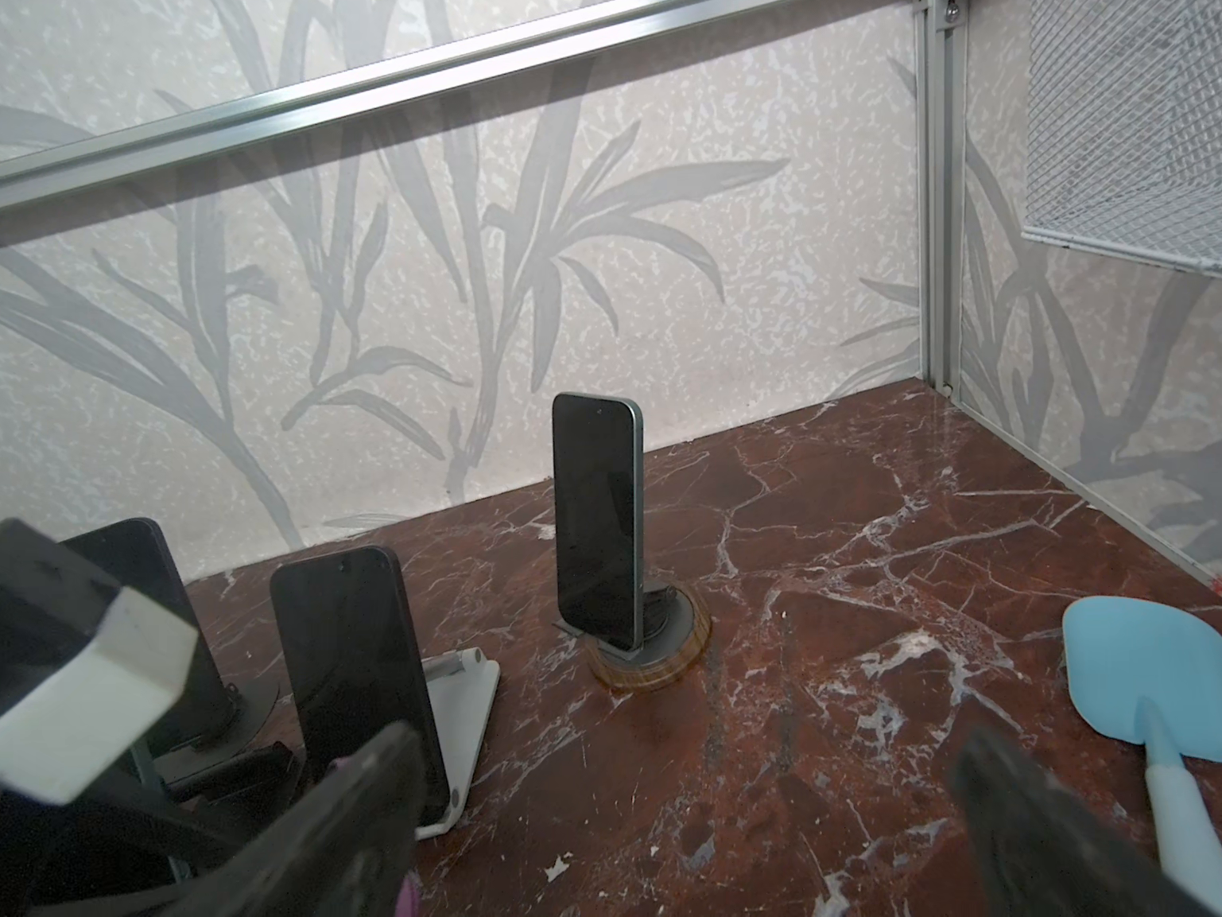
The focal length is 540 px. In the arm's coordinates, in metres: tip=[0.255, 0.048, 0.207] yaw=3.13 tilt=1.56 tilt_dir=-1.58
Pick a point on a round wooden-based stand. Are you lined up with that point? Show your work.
Round wooden-based stand: at (671, 643)
Where the gripper would land, going straight down: below the image
Gap right in the image ≈ -0.050 m
Gap up in the image ≈ 0.208 m
Image right, in the arm's axes = (cos(yaw), sin(yaw)) = (cos(3.13), sin(3.13)) = (-1.000, 0.012)
Image up, in the arm's axes = (-sin(yaw), cos(yaw)) = (-0.012, -1.000)
Move = gap right × image right + gap up × image up = -0.050 × (-1.000, 0.012) + 0.208 × (-0.012, -1.000) = (0.048, -0.209) m
New position = tip + move = (0.255, 0.048) + (0.048, -0.209) = (0.303, -0.161) m
Length of the move = √(0.048² + (-0.209)²) = 0.214 m
Lined up (within 0.02 m)? 0.214 ≥ 0.02, so no
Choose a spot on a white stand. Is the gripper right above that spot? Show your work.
White stand: at (469, 717)
Where the gripper would land, going straight down: below the image
Gap right in the image ≈ -0.189 m
Gap up in the image ≈ 0.181 m
Image right, in the arm's axes = (cos(yaw), sin(yaw)) = (cos(3.13), sin(3.13)) = (-1.000, 0.012)
Image up, in the arm's axes = (-sin(yaw), cos(yaw)) = (-0.012, -1.000)
Move = gap right × image right + gap up × image up = -0.189 × (-1.000, 0.012) + 0.181 × (-0.012, -1.000) = (0.187, -0.183) m
New position = tip + move = (0.255, 0.048) + (0.187, -0.183) = (0.442, -0.135) m
Length of the move = √(0.187² + (-0.183)²) = 0.262 m
Lined up (within 0.02 m)? 0.262 ≥ 0.02, so no
